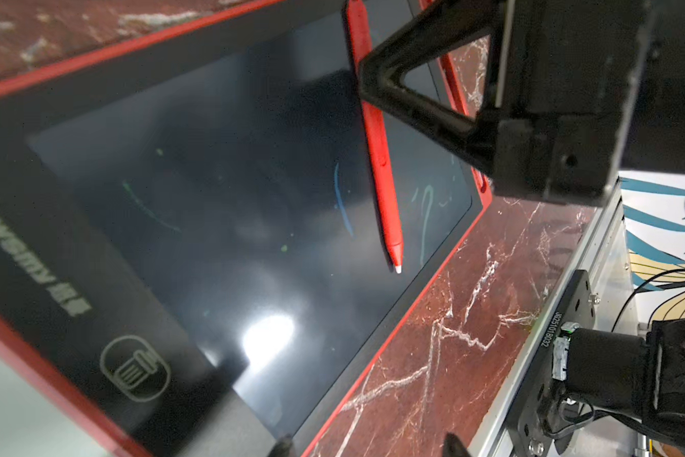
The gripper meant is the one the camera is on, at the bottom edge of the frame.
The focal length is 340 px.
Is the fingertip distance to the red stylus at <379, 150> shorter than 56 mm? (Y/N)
N
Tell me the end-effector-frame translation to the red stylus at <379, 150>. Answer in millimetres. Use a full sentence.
Using the gripper's own axes, the move from the fingertips to the red stylus at <379, 150> is 6 mm right, 55 mm up and 106 mm forward.
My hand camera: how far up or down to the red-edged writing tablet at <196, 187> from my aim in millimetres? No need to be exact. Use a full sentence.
Looking through the wrist camera, the vertical separation between the gripper's forward line and the red-edged writing tablet at <196, 187> is 56 mm up.
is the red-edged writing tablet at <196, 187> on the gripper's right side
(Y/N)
N
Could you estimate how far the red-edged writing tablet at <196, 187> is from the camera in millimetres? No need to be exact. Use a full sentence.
Relative to the camera, the red-edged writing tablet at <196, 187> sits at a depth of 111 mm.
